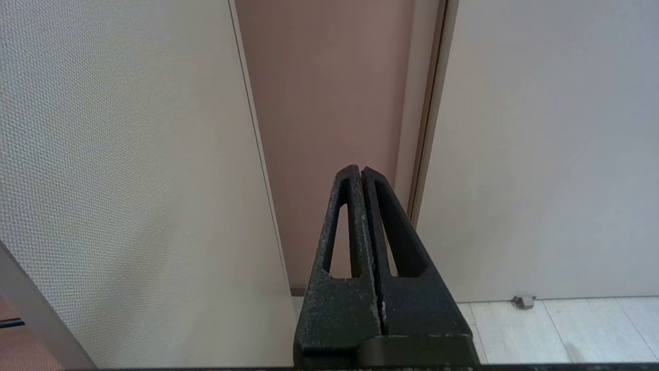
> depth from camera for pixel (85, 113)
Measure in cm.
19
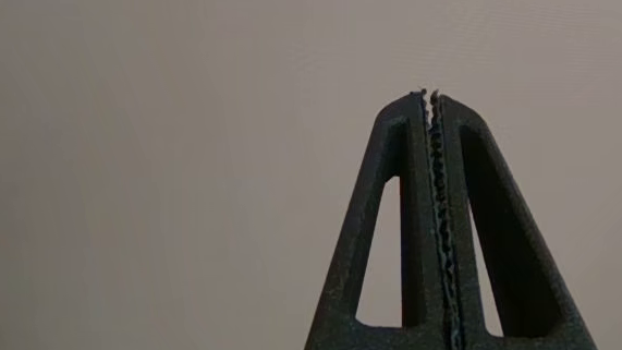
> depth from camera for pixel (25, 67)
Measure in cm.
57
